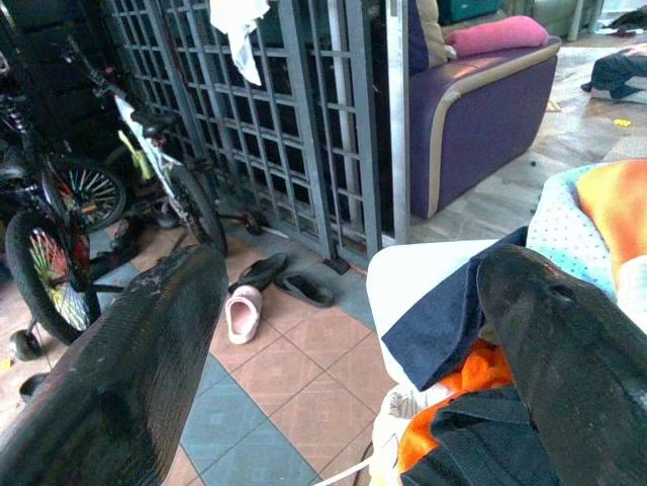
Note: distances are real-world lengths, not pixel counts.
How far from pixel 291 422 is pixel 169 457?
2.920 feet

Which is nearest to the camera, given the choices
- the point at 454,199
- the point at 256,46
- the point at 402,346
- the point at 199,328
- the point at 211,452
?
the point at 199,328

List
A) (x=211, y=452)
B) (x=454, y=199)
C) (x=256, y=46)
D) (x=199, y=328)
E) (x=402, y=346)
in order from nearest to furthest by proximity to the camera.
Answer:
(x=199, y=328), (x=402, y=346), (x=211, y=452), (x=256, y=46), (x=454, y=199)

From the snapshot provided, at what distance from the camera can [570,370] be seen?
0.069 m

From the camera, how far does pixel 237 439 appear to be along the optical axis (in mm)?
875

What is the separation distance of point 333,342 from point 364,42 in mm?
705

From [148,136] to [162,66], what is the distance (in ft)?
1.246

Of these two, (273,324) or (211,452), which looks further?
(273,324)

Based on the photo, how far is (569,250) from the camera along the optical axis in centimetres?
21.7

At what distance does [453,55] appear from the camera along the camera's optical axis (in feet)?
4.347

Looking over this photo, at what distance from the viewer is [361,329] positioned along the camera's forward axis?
1.050m

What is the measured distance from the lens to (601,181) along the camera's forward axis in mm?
224

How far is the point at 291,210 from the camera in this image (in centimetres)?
134.6

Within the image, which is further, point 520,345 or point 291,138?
point 291,138

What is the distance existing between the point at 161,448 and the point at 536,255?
0.085 metres

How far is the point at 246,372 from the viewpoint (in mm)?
1006

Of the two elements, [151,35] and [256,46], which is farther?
[151,35]

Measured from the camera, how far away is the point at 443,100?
114.0 centimetres

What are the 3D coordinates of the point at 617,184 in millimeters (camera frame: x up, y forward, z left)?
(30, 213, -153)

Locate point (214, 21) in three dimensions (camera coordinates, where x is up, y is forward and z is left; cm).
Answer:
(60.3, 111.6, 30.4)

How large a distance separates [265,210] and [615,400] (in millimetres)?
1446

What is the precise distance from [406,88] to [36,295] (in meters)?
1.019

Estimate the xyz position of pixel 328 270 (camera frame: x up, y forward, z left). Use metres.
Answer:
(-0.090, 1.277, -0.007)
